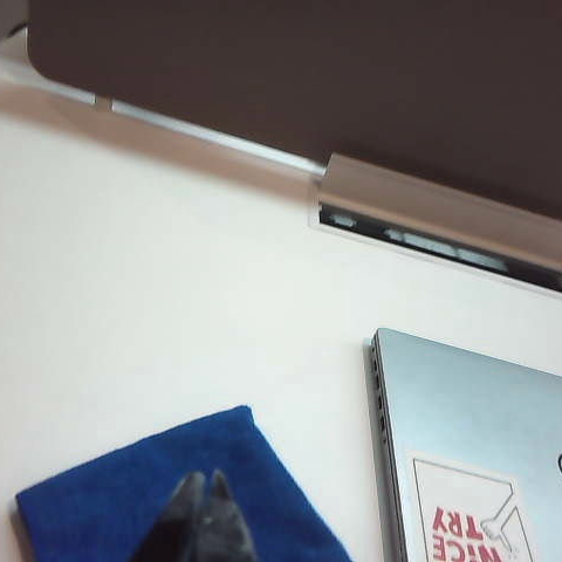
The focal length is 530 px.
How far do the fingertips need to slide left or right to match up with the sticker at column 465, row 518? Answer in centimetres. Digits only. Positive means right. 14.7
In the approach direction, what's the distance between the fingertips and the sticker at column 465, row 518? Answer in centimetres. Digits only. 17.4
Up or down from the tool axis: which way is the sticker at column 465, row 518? down
